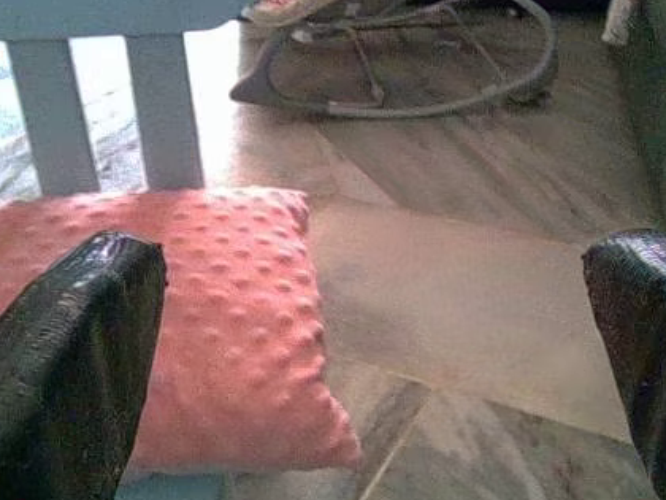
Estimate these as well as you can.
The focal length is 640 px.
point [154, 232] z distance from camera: 0.420 m.
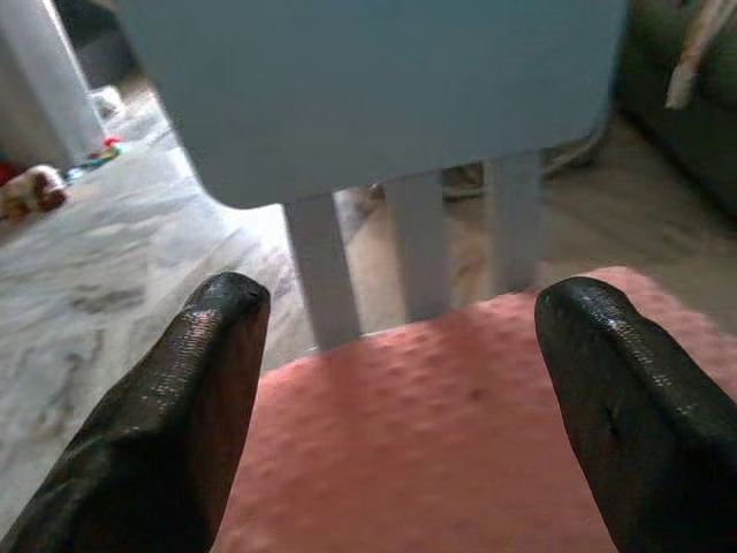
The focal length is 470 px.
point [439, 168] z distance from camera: 0.365 m.
